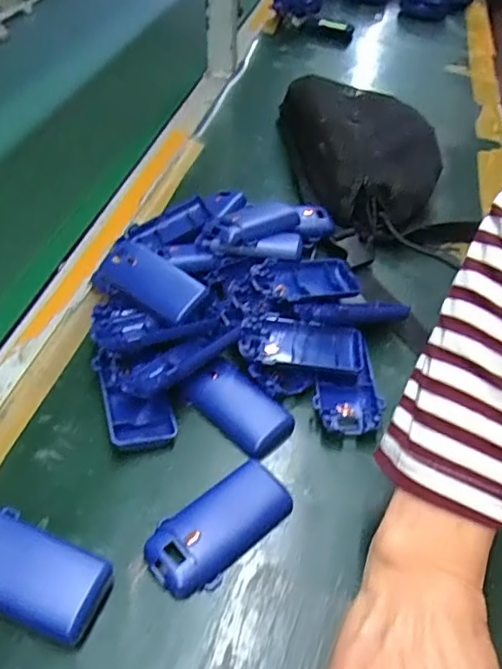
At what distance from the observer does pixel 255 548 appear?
34.6 cm

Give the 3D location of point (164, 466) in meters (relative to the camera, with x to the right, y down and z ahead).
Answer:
(-0.059, 0.089, 0.381)

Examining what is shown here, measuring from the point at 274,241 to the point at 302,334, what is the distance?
0.09 metres

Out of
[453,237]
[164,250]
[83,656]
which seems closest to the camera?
[83,656]

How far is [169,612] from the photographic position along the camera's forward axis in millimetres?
319

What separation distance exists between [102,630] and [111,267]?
0.881 feet

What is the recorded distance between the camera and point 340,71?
0.97 meters

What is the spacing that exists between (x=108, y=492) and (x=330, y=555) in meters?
0.15

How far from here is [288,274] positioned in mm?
483

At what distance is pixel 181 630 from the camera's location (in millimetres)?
312

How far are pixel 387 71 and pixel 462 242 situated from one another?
522 millimetres

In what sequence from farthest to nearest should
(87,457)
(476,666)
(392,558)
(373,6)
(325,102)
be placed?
(373,6) > (325,102) > (87,457) > (392,558) > (476,666)

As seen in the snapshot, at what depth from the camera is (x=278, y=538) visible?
350 millimetres

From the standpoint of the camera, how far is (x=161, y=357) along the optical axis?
0.43 meters

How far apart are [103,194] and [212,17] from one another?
38.8 centimetres

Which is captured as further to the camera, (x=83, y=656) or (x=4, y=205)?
(x=4, y=205)

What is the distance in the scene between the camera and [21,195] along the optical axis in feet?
3.29

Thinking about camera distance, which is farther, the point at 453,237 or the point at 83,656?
the point at 453,237

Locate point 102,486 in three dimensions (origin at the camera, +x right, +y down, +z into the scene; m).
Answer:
(-0.097, 0.099, 0.366)

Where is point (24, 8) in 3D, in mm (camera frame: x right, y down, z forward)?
(-439, -634, 1077)

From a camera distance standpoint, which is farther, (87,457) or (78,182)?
(78,182)

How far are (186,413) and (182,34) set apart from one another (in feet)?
2.24

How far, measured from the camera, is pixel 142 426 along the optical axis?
0.39m
